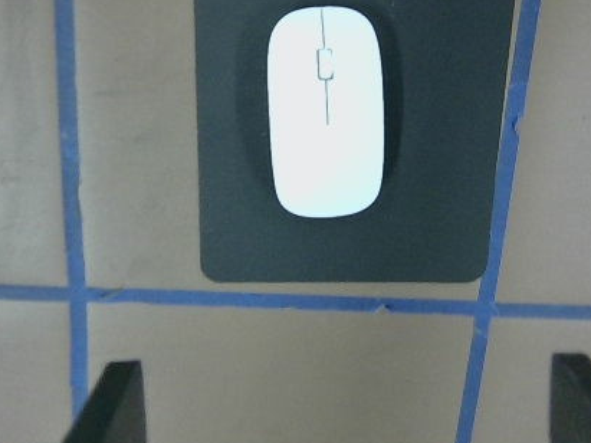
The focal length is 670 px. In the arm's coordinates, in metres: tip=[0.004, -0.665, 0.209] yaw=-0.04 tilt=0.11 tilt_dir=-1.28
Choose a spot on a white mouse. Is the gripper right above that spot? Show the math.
White mouse: at (324, 51)
Going straight down, the gripper lands at: (304, 167)
Error right in the picture ≈ 0.011 m
Error up in the picture ≈ 0.059 m
Picture right, in the arm's axes = (cos(yaw), sin(yaw)) = (cos(-0.04), sin(-0.04)) = (0.999, -0.040)
Picture up, in the arm's axes = (-sin(yaw), cos(yaw)) = (0.040, 0.999)
Move = error right · picture right + error up · picture up = 0.011 · (0.999, -0.040) + 0.059 · (0.040, 0.999) = (0.013, 0.059) m
Goal = tip + move = (0.004, -0.665) + (0.013, 0.059) = (0.017, -0.606) m
Distance to move = √(0.013² + 0.059²) = 0.060 m
Lined up (within 0.02 m)? 0.060 ≥ 0.02, so no
